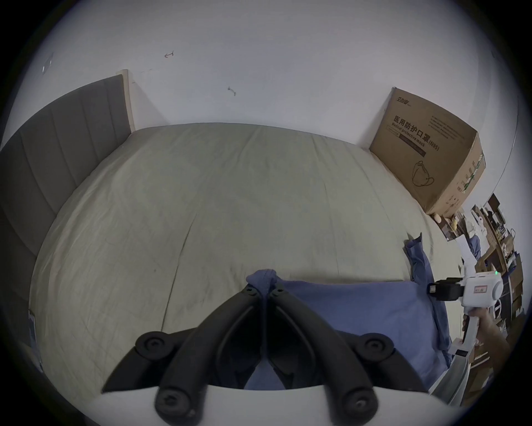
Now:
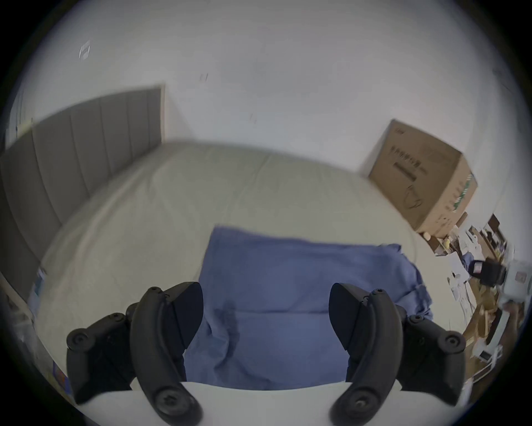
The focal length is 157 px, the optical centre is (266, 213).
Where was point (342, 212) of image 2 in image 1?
[351, 197]
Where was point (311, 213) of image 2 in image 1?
[314, 204]
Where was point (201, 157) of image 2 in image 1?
[171, 144]
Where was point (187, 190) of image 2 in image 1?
[150, 192]
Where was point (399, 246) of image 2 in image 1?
[419, 239]
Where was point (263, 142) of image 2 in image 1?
[246, 117]
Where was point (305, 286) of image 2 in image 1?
hidden
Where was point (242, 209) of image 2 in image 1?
[220, 210]
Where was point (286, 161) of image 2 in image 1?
[275, 136]
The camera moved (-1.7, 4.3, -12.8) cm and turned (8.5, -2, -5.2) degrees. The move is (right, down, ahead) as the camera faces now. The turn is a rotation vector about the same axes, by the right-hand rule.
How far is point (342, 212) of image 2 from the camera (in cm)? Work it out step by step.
In image 1: (351, 197)
Lens distortion: too large to triangulate
Estimated depth: about 53.8 cm
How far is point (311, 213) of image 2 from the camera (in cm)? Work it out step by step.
In image 1: (314, 204)
Lens distortion: small
Without the rotation = (314, 204) rotated by (-8.5, 2, 5.2) degrees = (320, 232)
Disparity in y = 232 - 213 = 19 px
Pixels from centre = 232 - 213 = 19 px
Depth = (focal length * move down - pixels from centre * move ahead) / disparity = (157 * 4.3 - 19 * (-12.8)) / 19 = (675.1 - (-243.2)) / 19 = 918.3 / 19 = 48.3 cm
